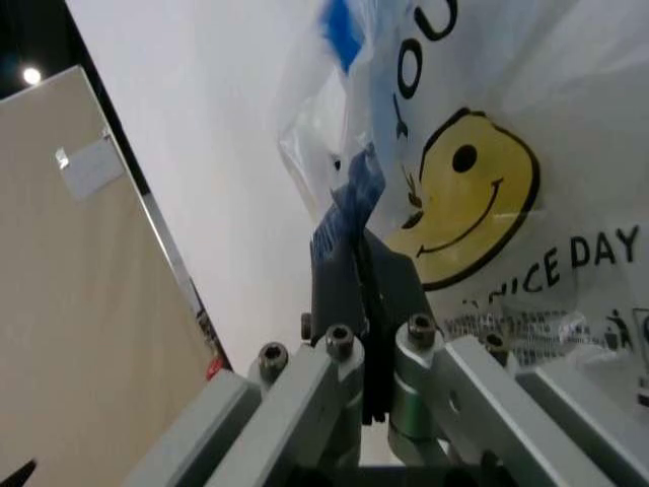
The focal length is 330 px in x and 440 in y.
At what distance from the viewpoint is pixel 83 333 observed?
1.759 m

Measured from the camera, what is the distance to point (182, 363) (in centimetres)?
192.0

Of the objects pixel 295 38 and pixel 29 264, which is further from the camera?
pixel 29 264

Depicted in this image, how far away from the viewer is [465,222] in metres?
0.288

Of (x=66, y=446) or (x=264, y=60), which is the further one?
(x=66, y=446)

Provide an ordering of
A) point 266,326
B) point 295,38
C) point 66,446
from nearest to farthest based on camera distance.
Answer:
1. point 295,38
2. point 266,326
3. point 66,446

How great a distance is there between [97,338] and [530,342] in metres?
2.078

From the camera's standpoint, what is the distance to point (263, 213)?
561 mm

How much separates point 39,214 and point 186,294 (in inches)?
32.65

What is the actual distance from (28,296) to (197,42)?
1808 mm

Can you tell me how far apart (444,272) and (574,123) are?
0.436 feet

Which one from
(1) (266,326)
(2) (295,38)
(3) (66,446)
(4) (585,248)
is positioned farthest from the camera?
(3) (66,446)

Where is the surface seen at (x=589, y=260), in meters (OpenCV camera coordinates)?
(0.190, 0.008, 0.231)

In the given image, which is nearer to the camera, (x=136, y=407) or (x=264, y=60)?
(x=264, y=60)

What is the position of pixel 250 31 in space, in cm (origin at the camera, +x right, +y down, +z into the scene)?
(-9.6, -21.7, 44.7)

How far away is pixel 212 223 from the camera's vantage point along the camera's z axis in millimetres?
712

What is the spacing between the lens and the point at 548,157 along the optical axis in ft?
0.762

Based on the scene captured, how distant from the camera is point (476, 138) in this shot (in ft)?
0.874

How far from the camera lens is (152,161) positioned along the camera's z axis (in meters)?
0.845

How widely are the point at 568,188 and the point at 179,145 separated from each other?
68.7 centimetres

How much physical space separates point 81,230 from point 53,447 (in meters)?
0.845

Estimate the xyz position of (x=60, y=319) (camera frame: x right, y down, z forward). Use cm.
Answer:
(-138.8, 29.6, 173.1)

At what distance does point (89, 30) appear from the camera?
866 mm
